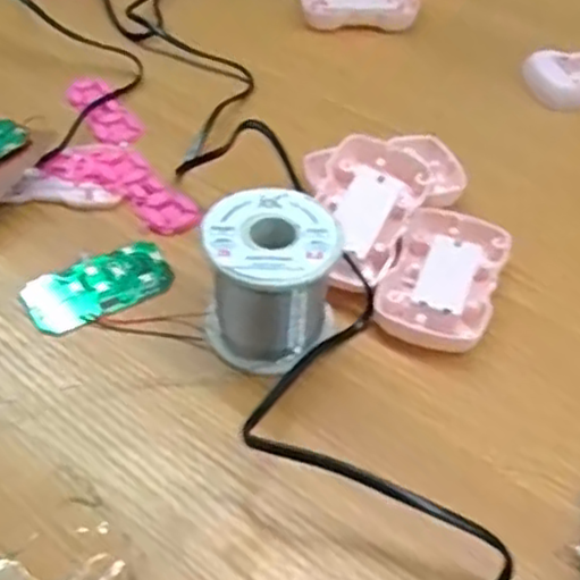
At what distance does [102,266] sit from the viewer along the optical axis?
41.6cm

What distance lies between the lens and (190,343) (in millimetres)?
386

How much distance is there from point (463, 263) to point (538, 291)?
0.145 feet

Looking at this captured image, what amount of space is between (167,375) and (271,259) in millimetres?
80

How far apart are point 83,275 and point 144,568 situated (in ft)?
0.534

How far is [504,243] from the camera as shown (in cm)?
42.2

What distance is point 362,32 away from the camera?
0.597 m

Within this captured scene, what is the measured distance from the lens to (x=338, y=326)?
39.2cm

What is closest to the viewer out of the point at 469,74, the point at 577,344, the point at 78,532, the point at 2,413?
the point at 78,532

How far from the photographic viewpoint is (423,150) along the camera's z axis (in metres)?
0.480

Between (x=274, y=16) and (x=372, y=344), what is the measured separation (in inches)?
12.79

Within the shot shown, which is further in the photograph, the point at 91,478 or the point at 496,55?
the point at 496,55

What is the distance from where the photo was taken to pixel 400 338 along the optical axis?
15.25 inches

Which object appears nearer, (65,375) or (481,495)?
(481,495)

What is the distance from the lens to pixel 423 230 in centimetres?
42.9

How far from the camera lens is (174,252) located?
0.429 metres

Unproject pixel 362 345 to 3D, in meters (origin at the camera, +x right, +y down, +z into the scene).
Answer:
(0.035, 0.027, 0.386)

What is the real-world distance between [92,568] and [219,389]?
0.097 m

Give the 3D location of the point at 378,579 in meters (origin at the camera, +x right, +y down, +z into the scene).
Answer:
(0.034, 0.111, 0.306)

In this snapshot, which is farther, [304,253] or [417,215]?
[417,215]

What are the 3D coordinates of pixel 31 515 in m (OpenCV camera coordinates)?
(-0.106, 0.092, 0.322)

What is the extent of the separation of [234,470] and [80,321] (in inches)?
4.55

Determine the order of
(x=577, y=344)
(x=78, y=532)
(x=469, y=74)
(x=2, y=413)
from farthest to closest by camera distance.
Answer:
1. (x=469, y=74)
2. (x=577, y=344)
3. (x=2, y=413)
4. (x=78, y=532)
